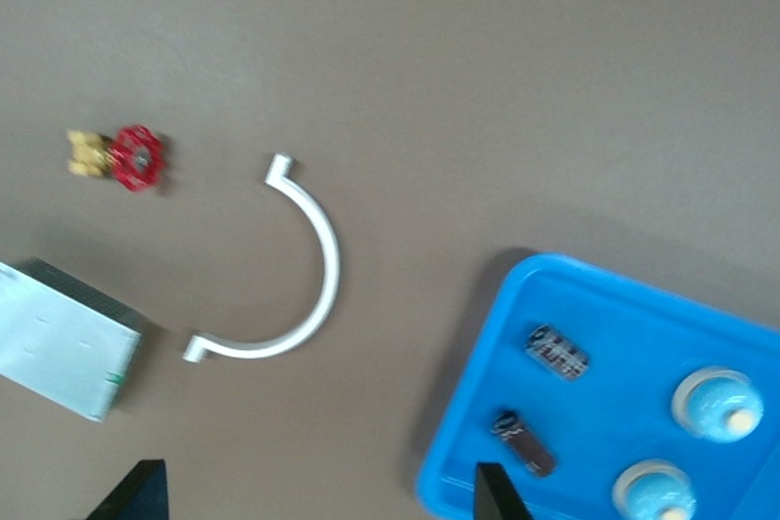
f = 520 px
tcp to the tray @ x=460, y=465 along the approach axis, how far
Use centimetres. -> 32.6cm from the fingertips.
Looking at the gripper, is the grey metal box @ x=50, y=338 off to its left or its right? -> Left.
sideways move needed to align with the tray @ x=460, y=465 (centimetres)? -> Just about 11.2cm right.
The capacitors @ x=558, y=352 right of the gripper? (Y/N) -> Y
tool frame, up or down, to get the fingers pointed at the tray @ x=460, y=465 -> The gripper should go down.
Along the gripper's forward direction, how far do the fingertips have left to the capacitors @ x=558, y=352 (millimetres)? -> About 275mm.
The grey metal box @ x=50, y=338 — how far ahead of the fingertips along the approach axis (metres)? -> Around 0.282m to go.
